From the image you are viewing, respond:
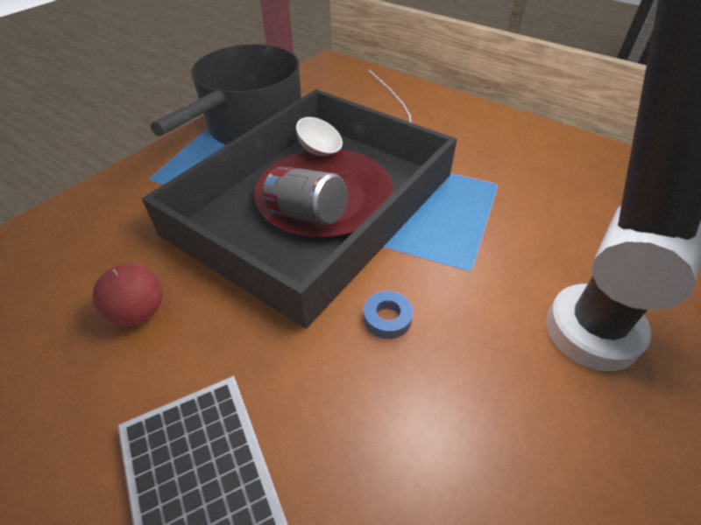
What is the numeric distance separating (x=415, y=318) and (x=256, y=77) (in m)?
0.655

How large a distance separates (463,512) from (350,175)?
53.9 cm

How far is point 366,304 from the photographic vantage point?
58.5cm

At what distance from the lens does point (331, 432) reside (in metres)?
0.492

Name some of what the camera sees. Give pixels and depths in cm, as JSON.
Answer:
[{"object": "pot", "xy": [238, 76], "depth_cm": 94.3}, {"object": "can", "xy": [306, 194], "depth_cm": 62.0}, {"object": "bowl", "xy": [318, 136], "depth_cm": 81.4}]

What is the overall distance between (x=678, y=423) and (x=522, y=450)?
181 mm

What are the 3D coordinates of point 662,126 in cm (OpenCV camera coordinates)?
(24.9, -10.9, 35.8)

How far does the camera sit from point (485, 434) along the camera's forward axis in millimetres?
489

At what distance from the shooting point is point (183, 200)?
0.699 metres

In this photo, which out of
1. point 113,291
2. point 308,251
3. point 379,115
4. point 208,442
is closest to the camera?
point 208,442

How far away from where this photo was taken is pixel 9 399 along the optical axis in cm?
52.1

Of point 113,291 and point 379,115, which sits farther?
point 379,115

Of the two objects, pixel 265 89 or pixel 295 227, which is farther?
pixel 265 89

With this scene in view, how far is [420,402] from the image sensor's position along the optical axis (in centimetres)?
51.5

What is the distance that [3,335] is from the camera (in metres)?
0.580

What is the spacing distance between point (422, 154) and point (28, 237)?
65.5cm

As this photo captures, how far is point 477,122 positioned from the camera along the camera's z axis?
3.014 feet

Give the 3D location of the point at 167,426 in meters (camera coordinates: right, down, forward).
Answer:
(-0.196, 0.176, 0.481)
